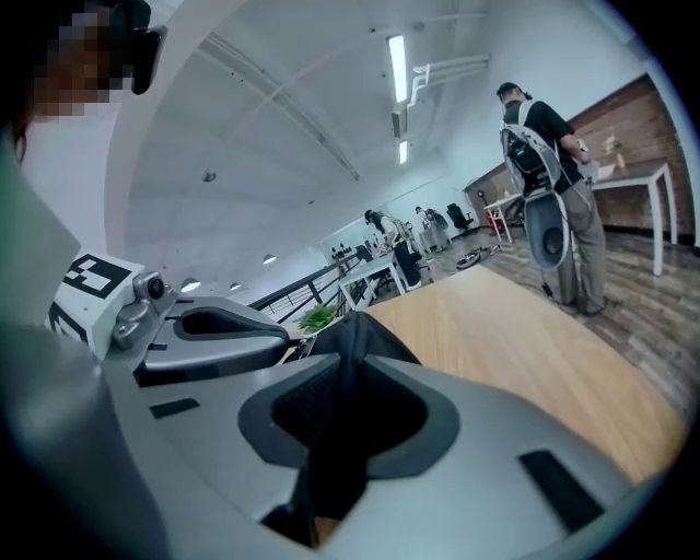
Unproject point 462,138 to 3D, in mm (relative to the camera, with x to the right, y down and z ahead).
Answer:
(2542, -3164, 2702)

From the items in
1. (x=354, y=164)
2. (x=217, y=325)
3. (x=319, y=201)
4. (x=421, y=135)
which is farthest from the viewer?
(x=319, y=201)

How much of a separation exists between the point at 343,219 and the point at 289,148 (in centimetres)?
307.3

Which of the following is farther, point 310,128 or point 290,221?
point 290,221

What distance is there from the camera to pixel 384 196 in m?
5.117

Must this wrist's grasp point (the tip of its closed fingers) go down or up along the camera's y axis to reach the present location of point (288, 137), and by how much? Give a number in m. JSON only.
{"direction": "up", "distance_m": 2.648}

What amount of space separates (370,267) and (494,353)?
2.082m

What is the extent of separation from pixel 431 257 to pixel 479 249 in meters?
1.663

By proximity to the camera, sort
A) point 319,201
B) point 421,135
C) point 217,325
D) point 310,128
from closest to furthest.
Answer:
point 217,325 < point 310,128 < point 421,135 < point 319,201

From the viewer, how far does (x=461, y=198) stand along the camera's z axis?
14.124 feet

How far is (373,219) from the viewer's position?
284.4 cm

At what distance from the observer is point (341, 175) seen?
15.413 ft

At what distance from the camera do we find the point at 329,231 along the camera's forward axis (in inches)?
222.29

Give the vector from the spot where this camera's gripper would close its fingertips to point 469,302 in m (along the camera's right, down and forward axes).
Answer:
(0.315, 0.017, 0.268)

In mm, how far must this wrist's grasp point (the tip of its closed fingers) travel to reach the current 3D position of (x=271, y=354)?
51

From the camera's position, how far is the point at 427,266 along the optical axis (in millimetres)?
3404

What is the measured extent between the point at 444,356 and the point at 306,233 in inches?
232.36

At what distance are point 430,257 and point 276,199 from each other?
4.689 metres

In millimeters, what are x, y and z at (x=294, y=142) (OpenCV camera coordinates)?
(-1126, -2639, 2655)

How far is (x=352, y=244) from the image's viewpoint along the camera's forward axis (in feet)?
18.386

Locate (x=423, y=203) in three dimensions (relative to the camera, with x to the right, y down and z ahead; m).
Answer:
(2.304, -2.291, 4.783)

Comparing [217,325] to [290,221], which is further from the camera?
[290,221]

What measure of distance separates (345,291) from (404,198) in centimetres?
426.4

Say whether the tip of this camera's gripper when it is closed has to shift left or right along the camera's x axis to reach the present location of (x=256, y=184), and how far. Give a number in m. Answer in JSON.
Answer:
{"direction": "left", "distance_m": 2.264}

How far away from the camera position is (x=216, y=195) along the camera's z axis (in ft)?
9.393

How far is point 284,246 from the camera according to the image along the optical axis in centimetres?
563.7

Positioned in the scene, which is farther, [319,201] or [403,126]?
[319,201]
